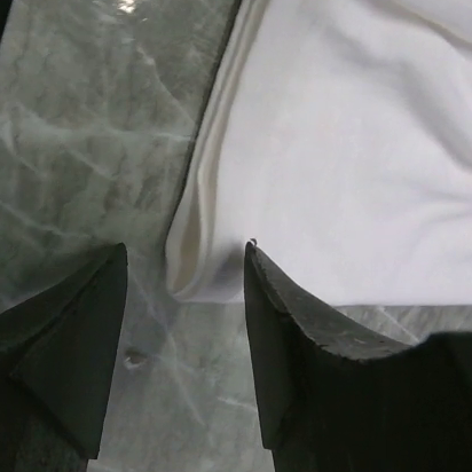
- forward gripper travel left to the white cloth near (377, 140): 54 mm.
- end effector lateral offset to the white cloth: Right: 77 mm.
